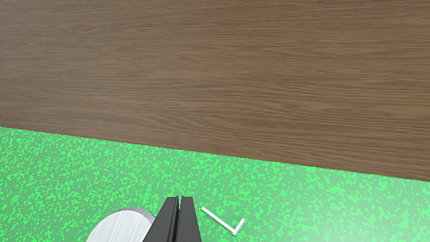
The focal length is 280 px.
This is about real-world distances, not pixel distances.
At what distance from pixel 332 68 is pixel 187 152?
1184 mm

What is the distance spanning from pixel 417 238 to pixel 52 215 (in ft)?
1.382

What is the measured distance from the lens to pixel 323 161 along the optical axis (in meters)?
1.121

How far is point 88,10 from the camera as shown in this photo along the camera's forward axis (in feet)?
7.155

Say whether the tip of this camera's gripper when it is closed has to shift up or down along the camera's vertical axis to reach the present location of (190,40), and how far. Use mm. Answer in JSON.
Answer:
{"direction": "up", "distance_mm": 518}

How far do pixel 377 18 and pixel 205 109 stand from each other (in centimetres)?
100.8

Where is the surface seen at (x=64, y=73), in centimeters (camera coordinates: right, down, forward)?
(-96.8, -30.4, 182.0)

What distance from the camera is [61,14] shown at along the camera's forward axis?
2.249m

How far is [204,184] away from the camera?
1.147 feet

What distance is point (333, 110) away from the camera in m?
1.236

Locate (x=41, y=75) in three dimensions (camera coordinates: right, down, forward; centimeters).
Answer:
(-114.3, -29.8, 186.5)

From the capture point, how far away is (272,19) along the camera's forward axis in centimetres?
164.3

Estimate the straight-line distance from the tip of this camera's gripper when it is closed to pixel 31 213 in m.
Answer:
0.384

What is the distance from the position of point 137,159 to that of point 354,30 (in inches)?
56.68

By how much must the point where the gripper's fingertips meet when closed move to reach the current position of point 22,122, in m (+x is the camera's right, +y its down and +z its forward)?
(-1.119, -0.023, 1.562)

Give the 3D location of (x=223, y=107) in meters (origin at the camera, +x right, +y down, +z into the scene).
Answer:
(0.041, -0.067, 1.381)

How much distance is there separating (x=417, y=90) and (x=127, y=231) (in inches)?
53.58

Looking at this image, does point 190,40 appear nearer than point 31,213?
No

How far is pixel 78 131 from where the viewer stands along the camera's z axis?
151.1cm

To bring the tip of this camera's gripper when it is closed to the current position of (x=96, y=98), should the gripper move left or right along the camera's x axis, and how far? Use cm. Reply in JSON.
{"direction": "left", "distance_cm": 66.6}

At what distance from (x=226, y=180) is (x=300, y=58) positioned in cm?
123.3

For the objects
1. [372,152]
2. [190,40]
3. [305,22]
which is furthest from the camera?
[190,40]

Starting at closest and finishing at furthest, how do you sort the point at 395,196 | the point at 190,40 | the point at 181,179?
the point at 395,196
the point at 181,179
the point at 190,40

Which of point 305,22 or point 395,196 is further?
point 305,22

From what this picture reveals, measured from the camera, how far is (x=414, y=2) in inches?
57.74

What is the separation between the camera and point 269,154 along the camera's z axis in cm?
119.1

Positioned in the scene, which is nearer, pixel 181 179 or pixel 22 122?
pixel 181 179
